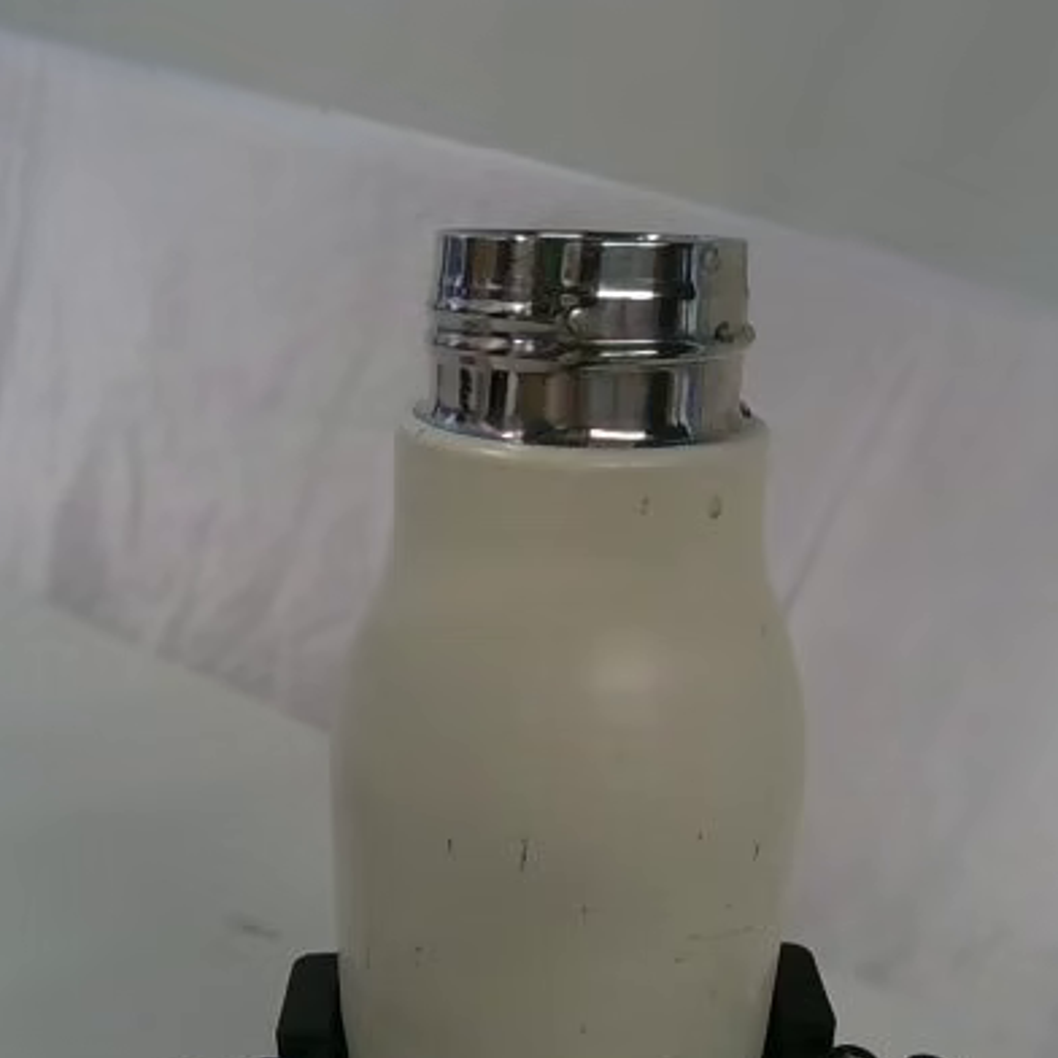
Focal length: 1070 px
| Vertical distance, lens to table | 25 cm |
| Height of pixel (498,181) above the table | 30 cm |
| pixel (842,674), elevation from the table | 12 cm |
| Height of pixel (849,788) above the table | 7 cm |
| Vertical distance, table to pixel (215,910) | 0 cm |
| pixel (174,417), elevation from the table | 12 cm |
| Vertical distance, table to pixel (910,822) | 6 cm |
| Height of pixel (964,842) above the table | 6 cm |
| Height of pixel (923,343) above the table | 28 cm |
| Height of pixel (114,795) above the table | 0 cm |
